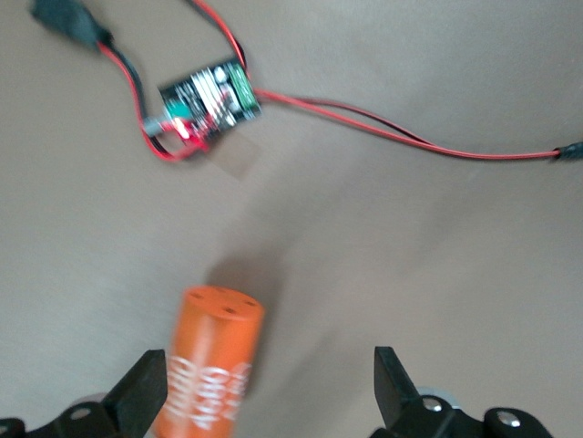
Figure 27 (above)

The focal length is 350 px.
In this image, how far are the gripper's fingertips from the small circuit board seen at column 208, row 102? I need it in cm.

13.8

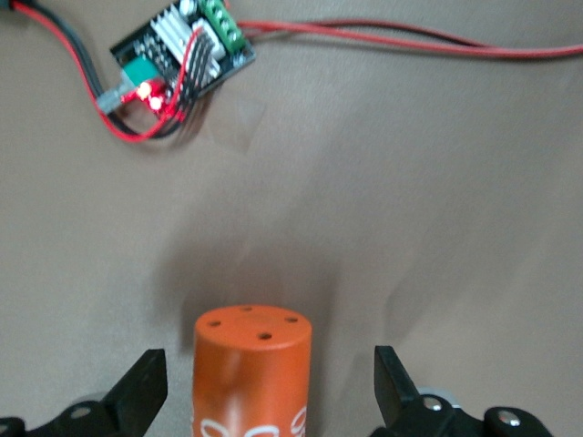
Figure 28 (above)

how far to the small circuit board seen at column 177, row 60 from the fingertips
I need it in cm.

13.4

